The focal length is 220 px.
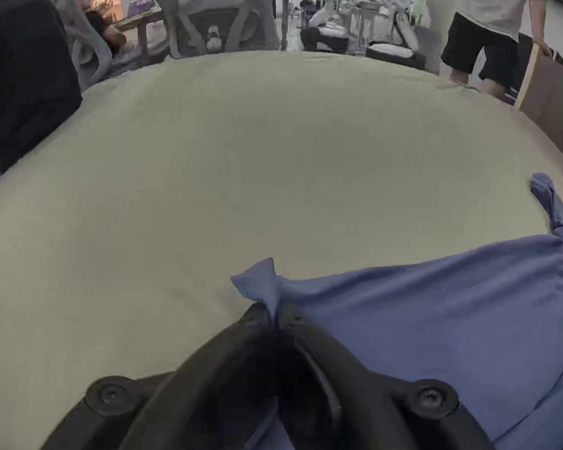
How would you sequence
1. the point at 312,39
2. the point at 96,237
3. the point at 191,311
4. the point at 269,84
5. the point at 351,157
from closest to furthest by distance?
the point at 191,311 < the point at 96,237 < the point at 351,157 < the point at 269,84 < the point at 312,39

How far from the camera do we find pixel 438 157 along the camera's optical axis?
0.808 ft

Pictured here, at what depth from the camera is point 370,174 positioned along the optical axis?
0.218 meters

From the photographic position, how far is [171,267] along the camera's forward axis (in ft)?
0.506

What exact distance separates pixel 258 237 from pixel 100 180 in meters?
0.221

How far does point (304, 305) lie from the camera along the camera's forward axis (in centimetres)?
13.5

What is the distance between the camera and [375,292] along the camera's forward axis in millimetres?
140

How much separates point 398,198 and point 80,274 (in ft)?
1.009

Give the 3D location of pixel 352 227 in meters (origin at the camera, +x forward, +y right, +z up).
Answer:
(0.179, 0.058, -0.003)

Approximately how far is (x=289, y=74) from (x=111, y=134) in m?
0.378

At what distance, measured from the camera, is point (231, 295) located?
14.5 centimetres

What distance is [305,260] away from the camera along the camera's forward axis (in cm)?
16.1

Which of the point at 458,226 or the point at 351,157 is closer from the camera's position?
the point at 458,226

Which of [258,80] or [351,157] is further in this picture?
[258,80]

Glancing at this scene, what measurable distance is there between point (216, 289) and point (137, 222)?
0.104 meters

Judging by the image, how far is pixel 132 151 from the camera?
247mm

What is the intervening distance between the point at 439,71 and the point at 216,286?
3.271 m

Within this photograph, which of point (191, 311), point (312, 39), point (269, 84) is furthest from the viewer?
point (312, 39)

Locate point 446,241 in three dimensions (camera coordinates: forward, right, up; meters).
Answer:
(0.170, 0.150, -0.017)

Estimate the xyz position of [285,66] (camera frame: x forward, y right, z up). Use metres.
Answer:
(0.454, 0.013, 0.386)

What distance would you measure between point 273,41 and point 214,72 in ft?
1.612

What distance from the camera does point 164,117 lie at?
299 mm

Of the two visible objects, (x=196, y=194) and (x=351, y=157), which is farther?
(x=351, y=157)
